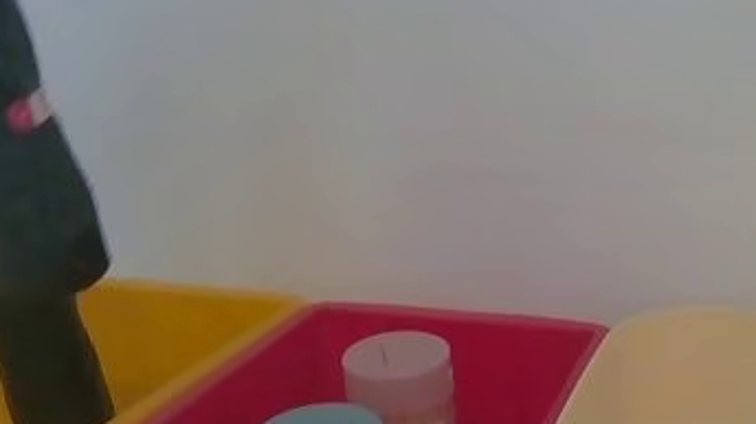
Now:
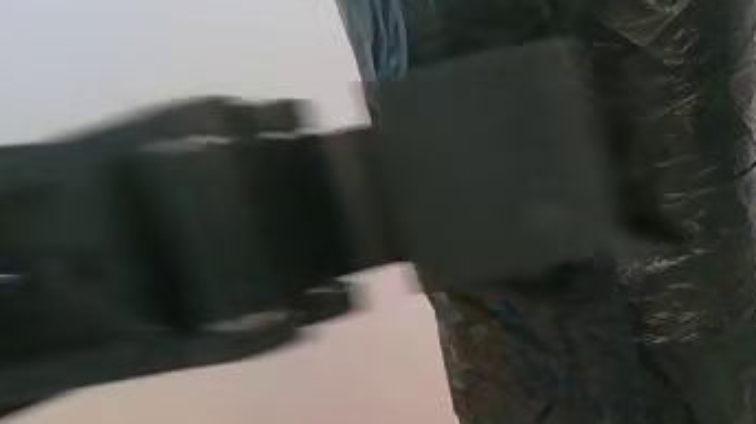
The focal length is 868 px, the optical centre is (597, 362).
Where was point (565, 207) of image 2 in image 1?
moved
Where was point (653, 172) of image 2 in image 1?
moved
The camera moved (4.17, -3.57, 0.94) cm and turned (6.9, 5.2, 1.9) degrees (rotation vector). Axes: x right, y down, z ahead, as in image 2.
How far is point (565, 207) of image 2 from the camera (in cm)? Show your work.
In image 1: it moved, so can't triangulate
Depth ~ 9.2 cm
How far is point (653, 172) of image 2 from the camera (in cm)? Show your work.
In image 1: it moved, so can't triangulate
Depth ~ 9.9 cm
